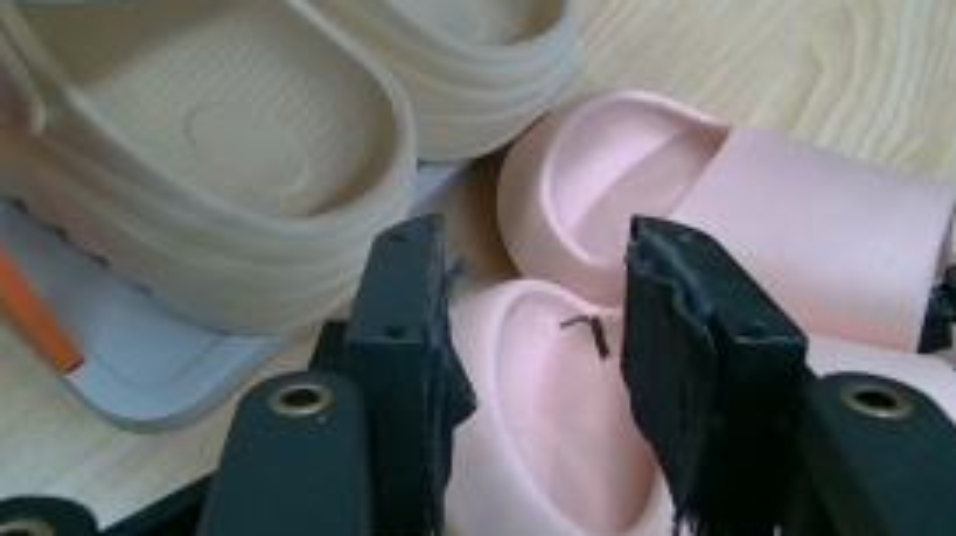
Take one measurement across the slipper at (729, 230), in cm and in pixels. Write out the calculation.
True size ≈ 13.8 cm
Edge pixels: (508, 161), (929, 293)
Size in the image = √((929 - 508)² + (293 - 161)²) = 441 px
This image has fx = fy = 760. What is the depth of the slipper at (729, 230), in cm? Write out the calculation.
Distance from the camera = focal length · true size / size in the image = 760 · 13.8 / 441 = 23.8 cm
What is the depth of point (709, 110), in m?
0.344
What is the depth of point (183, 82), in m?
0.225
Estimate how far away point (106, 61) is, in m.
0.208
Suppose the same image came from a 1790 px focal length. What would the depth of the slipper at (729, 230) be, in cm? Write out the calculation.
Distance from the camera = focal length · true size / size in the image = 1790 · 13.8 / 441 = 56.0 cm
